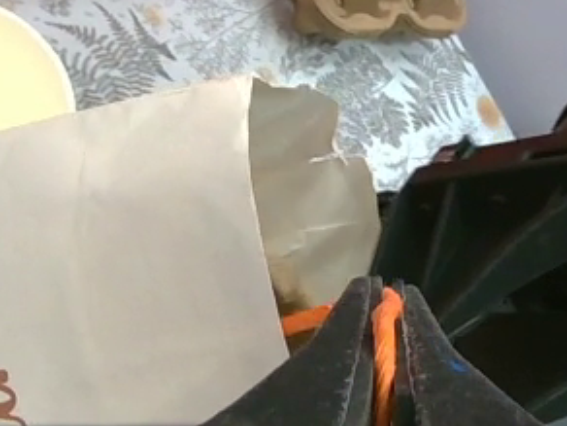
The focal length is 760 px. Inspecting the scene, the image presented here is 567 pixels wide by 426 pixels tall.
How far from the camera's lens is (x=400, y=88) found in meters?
0.76

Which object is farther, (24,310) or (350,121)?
(350,121)

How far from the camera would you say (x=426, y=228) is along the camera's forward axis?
0.24 m

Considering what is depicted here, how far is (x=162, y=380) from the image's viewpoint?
0.613ft

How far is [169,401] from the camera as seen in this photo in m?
0.19

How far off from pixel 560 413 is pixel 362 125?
0.50 metres

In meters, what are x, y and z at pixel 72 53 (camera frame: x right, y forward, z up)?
(-0.144, 0.551, 0.111)

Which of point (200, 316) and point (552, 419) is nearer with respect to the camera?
point (200, 316)

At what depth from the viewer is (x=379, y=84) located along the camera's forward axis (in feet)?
2.43

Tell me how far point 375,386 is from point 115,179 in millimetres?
113

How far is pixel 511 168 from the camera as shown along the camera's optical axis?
0.727 ft

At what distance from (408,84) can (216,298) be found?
0.63 m

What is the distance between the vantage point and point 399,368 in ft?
0.32

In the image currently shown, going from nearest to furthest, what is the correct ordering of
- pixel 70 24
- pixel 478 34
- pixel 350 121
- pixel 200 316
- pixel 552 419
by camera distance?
pixel 200 316
pixel 552 419
pixel 70 24
pixel 350 121
pixel 478 34

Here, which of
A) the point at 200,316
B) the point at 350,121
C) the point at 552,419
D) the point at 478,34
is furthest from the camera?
the point at 478,34

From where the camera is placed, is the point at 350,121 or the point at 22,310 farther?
the point at 350,121

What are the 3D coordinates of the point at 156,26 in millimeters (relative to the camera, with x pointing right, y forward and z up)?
(-96, 601, 143)

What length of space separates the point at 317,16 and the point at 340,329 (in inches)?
22.19

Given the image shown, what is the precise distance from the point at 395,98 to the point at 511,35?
0.686 ft

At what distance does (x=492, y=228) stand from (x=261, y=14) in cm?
48.0

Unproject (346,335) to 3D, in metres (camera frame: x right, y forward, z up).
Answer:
(0.009, 0.108, -0.017)

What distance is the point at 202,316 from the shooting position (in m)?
0.18

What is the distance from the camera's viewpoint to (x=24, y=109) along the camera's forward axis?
1.127 feet
